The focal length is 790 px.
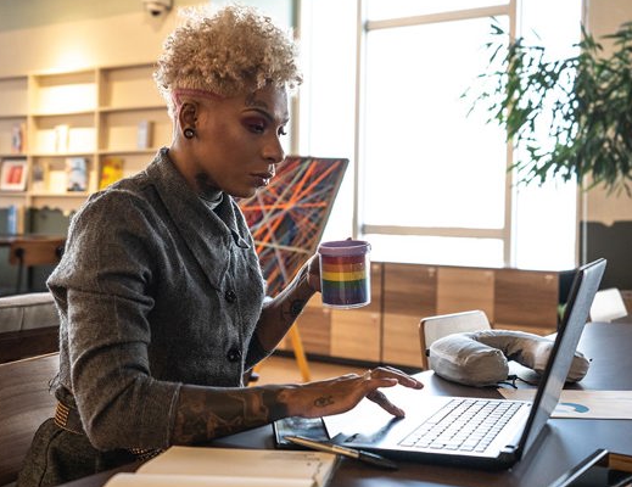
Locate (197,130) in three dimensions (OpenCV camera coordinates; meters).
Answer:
(-0.21, -0.20, 1.37)

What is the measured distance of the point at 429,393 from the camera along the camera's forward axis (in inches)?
57.1

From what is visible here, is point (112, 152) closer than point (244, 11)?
No

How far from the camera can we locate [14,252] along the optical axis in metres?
5.60

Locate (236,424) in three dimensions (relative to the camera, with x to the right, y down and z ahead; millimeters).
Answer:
(-109, 248, 1084)

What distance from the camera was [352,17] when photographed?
6573 millimetres

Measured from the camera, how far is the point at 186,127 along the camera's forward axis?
137cm

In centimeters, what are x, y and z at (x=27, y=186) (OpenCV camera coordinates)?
(-268, -52, 720)

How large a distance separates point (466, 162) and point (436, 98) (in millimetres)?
587

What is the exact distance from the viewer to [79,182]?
6.84 m

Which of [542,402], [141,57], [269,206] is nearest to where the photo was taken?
[542,402]

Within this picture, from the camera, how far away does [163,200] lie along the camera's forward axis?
134cm

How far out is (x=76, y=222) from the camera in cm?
124

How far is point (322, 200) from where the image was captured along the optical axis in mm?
3776

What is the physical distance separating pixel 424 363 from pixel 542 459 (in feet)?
3.29

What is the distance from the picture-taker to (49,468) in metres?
1.31

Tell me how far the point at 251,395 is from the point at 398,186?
5479mm

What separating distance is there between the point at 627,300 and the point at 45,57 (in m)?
5.36

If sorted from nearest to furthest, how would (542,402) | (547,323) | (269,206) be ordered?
(542,402)
(269,206)
(547,323)

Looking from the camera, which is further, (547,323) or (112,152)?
(112,152)

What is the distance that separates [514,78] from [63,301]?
13.2 ft

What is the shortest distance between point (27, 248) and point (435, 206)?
315 centimetres
